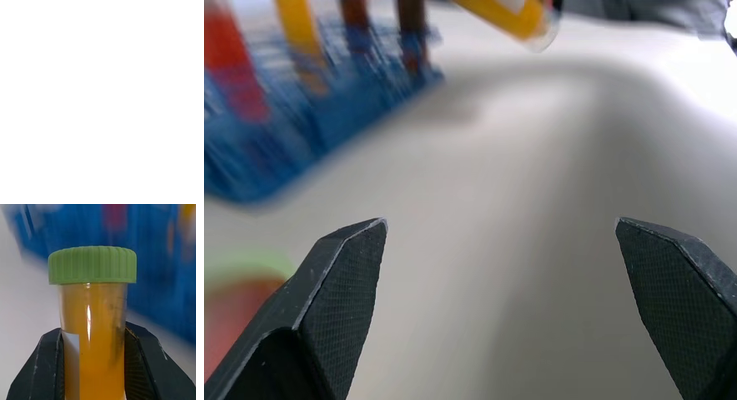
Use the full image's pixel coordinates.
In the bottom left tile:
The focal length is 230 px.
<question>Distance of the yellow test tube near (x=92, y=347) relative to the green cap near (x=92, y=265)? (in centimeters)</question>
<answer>roughly 2.8 cm</answer>
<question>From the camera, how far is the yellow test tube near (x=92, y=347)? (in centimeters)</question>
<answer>I'd say 7.8 cm.</answer>
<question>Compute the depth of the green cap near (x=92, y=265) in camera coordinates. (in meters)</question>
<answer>The camera is 0.075 m from the green cap near (x=92, y=265).</answer>
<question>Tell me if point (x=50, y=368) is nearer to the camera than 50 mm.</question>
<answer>No</answer>
